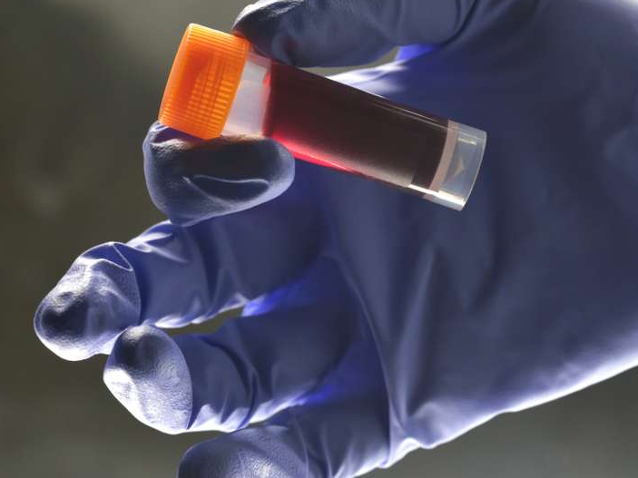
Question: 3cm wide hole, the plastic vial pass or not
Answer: yes

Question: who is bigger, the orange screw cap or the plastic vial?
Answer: plastic vial

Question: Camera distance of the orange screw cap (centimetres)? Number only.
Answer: 21.3

